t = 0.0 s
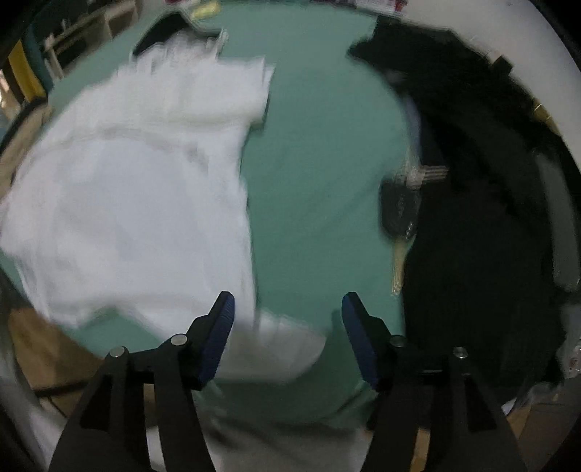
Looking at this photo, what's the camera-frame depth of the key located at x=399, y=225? It's about 7.9 inches away.
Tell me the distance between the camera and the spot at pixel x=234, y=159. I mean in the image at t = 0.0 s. Maybe 8.6 inches.
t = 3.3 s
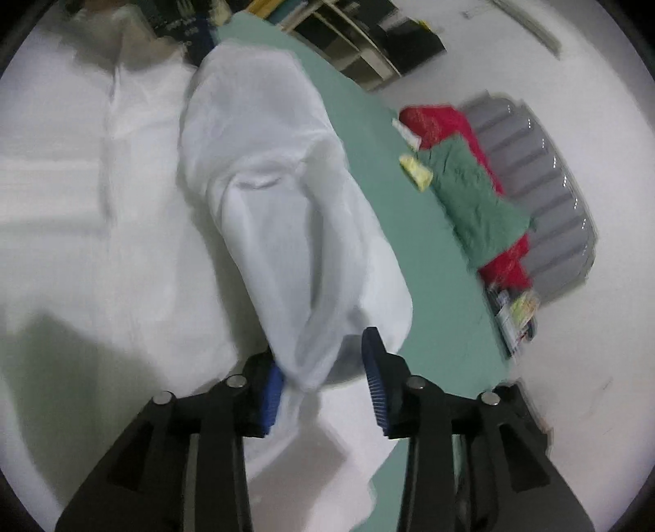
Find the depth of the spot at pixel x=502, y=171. Depth: 49.2 inches.
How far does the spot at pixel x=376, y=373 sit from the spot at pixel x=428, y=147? roughly 52.0 inches
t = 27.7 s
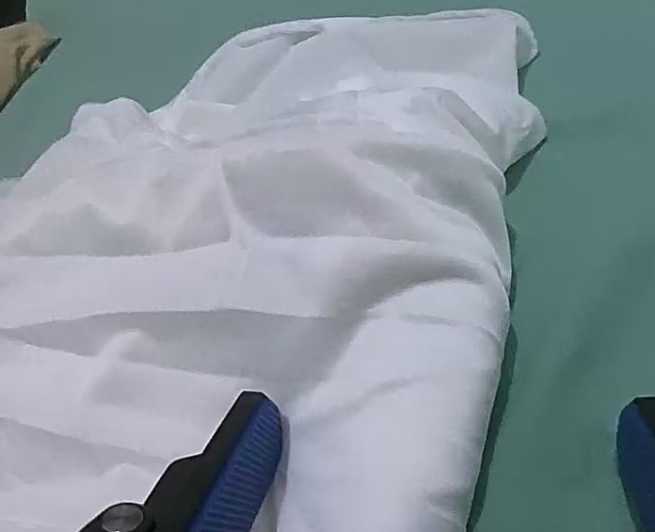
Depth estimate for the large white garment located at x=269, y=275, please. Depth: 5.7 inches.
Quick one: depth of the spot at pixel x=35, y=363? Depth: 6.4 inches.
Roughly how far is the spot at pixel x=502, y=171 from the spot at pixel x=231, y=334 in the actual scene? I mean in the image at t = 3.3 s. 70.0 inches or so.
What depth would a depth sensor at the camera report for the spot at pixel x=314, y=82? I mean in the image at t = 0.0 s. It's roughly 11.6 inches from the lens.
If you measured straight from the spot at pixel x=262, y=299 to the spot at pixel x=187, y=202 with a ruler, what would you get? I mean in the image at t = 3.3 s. Roughly 2.9 inches in a straight line.
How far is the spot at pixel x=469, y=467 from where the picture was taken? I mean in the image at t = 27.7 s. I'd estimate 4.6 inches.
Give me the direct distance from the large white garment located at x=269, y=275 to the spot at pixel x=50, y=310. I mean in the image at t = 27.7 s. Roughly 3.0 inches.
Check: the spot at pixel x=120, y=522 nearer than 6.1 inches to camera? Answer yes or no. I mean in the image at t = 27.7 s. yes
